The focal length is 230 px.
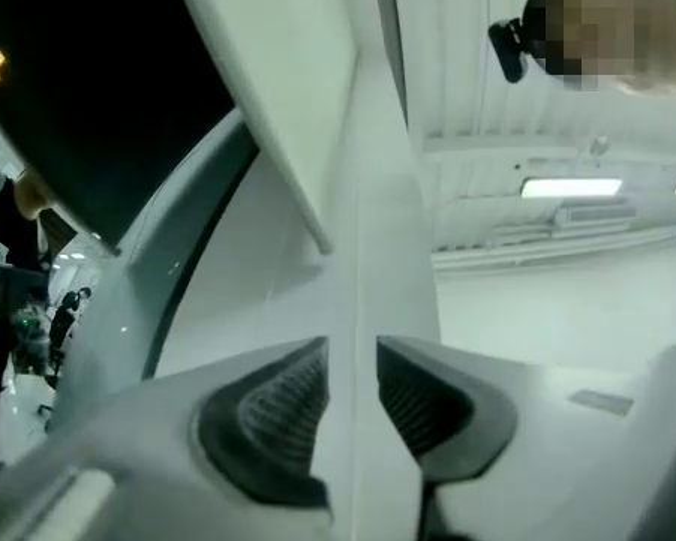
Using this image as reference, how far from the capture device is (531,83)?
2.853ft

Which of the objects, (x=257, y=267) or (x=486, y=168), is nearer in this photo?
(x=257, y=267)

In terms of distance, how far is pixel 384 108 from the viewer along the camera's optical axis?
1.471 ft

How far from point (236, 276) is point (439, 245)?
8.490 ft

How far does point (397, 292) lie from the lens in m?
0.23

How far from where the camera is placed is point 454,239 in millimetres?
2372

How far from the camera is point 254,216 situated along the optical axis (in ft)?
1.13

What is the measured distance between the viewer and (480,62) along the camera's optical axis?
855mm

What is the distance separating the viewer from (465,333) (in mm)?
2052

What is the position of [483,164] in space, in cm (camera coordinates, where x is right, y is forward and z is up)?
(119.2, 149.7, 82.5)

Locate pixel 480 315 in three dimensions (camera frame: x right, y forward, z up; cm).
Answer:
(143.4, 209.4, -50.1)

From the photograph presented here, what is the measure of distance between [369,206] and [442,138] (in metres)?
1.53

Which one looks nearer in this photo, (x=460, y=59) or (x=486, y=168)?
(x=460, y=59)

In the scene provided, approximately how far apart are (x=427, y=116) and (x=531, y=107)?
0.80 m

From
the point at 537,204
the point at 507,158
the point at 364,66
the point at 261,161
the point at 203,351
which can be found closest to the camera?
the point at 203,351

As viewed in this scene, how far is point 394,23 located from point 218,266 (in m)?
1.37

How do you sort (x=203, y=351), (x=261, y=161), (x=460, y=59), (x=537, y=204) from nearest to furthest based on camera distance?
(x=203, y=351), (x=261, y=161), (x=460, y=59), (x=537, y=204)

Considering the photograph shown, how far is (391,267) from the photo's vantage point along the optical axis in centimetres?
25.0

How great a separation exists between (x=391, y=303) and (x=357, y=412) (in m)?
0.11

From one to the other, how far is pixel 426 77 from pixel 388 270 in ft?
4.83

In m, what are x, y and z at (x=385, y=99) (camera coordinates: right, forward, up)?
(0.127, 0.476, 0.443)

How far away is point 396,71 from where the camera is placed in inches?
35.65

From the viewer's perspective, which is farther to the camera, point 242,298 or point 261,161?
point 261,161
